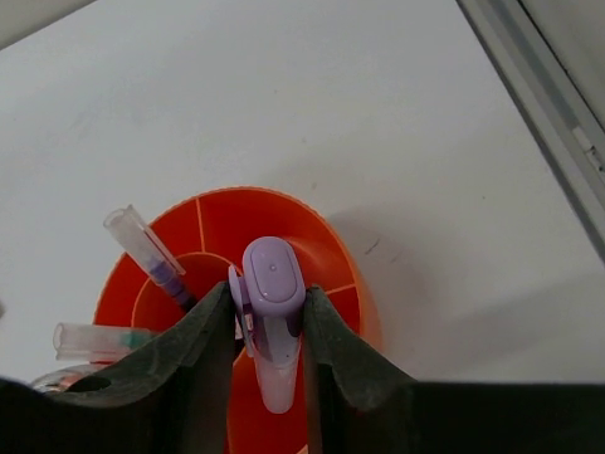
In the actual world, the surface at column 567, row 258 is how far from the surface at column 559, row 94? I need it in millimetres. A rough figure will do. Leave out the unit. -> 150
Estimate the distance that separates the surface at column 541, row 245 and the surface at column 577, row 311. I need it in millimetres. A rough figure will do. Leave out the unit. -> 43
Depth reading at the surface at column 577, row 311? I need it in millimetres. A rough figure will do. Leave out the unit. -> 284
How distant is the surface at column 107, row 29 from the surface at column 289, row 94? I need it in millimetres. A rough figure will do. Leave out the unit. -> 229
